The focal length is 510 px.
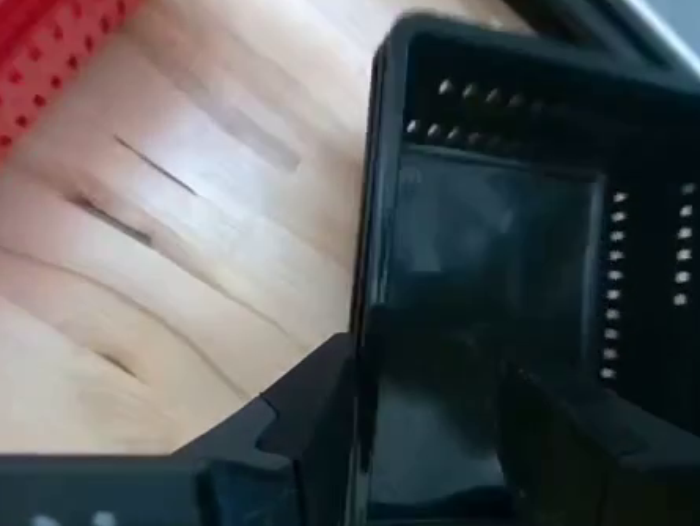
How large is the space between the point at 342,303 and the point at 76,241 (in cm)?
8.4

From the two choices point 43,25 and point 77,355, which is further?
point 77,355

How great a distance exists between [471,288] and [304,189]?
0.064m

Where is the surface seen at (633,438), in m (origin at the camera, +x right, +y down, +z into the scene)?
(0.035, 0.022, 0.061)

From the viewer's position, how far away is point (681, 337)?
0.461 ft

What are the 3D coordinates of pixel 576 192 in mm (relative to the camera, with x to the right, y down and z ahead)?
(74, -23, 163)

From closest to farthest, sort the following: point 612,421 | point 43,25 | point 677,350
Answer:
point 612,421
point 43,25
point 677,350

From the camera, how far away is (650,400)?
0.479 ft

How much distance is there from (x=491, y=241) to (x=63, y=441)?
0.468 feet

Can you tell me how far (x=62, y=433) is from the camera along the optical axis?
0.510 feet

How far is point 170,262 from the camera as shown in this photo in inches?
6.41

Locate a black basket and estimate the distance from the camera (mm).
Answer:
(571,218), 162 mm

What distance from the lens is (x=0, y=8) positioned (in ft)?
0.302

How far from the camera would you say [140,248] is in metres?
0.161

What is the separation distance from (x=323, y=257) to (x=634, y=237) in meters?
0.100

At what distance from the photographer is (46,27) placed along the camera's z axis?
114mm

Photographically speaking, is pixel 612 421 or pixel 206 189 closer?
pixel 612 421

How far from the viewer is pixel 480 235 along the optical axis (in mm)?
156
